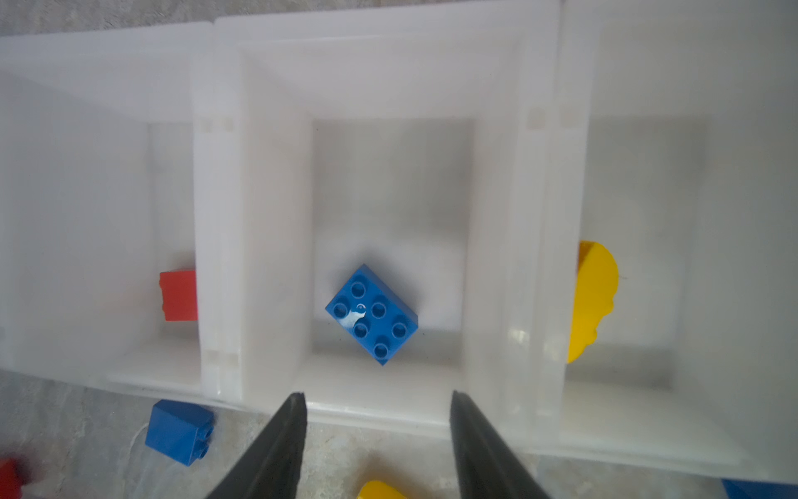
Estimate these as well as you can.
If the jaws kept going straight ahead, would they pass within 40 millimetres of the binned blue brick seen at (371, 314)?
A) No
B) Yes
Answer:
B)
